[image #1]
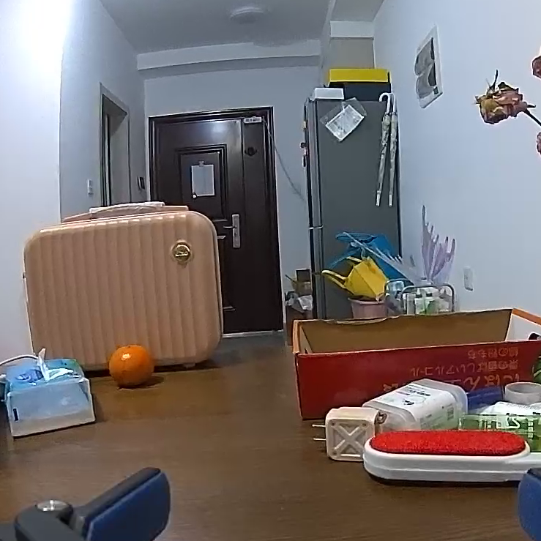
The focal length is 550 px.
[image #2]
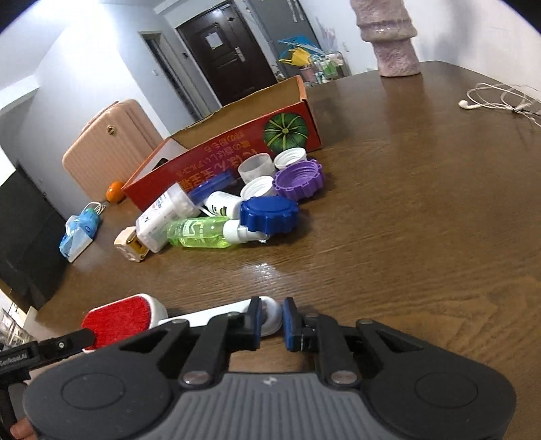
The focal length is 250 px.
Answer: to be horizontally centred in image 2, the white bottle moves right.
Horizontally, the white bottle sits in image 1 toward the right.
